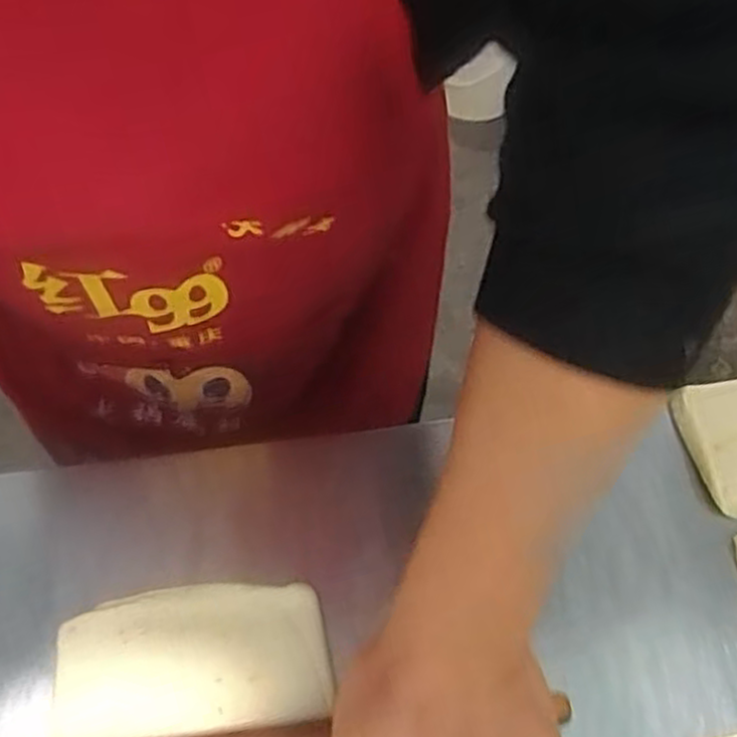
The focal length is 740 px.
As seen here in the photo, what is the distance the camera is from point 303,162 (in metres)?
0.317

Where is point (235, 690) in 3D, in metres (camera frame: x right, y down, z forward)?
(-0.068, 0.165, 0.349)

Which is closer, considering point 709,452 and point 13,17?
point 13,17

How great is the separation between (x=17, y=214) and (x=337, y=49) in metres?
0.139

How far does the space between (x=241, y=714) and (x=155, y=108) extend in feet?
0.871

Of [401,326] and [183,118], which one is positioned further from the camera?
[401,326]

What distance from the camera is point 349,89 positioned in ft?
0.924

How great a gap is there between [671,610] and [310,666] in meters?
0.201

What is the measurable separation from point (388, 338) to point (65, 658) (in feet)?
1.236

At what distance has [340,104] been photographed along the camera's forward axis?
288 mm

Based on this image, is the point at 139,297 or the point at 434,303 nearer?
the point at 139,297

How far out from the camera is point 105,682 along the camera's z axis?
351 mm

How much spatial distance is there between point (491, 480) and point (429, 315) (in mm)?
407

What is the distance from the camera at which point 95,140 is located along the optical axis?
0.884ft

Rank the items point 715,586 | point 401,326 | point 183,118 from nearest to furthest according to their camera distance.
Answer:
1. point 183,118
2. point 715,586
3. point 401,326

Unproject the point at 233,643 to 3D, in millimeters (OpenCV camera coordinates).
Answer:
(-71, 145, 364)

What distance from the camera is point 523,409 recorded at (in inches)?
10.97

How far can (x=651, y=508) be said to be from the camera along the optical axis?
1.364 ft

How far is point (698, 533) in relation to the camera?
16.18 inches

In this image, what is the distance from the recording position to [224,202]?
0.322 metres

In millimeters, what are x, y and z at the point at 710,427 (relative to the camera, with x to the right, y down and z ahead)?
(206, 39, 440)

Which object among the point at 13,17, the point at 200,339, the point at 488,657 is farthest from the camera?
the point at 200,339

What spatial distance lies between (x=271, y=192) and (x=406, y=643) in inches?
7.78
